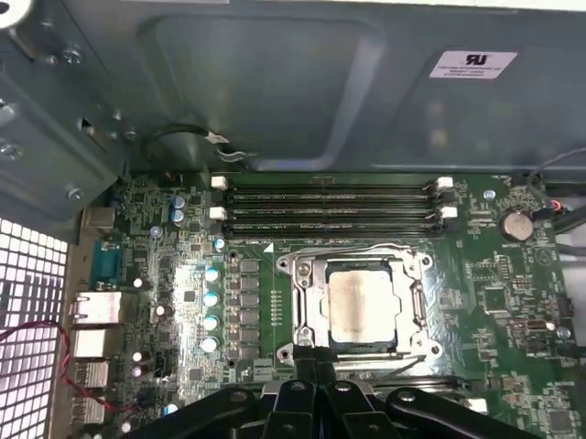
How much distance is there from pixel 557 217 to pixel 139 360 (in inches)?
12.01

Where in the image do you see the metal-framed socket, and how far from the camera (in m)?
(304,310), 0.226 m

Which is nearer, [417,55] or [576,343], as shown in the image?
[417,55]

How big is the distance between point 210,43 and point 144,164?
0.111 meters

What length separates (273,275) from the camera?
9.24 inches

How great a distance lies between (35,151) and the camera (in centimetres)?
13.7

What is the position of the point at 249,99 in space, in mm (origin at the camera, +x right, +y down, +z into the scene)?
(-20, -61, 176)

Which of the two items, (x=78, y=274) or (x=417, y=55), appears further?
(x=78, y=274)

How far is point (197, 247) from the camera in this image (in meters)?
0.236

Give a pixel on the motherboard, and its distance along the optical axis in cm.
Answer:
(183, 302), 22.7 cm

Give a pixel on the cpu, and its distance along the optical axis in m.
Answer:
(363, 305), 0.226 m

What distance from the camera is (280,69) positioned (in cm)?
15.4

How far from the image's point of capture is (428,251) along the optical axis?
24.5 cm

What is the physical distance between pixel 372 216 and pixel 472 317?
0.093 meters

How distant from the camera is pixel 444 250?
246 mm

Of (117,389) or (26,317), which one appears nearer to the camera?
(26,317)

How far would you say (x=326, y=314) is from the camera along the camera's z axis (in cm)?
22.5

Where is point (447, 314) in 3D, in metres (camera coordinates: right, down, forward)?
(0.102, 0.058, 0.235)

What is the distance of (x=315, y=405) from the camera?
106 mm

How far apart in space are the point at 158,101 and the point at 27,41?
0.190ft
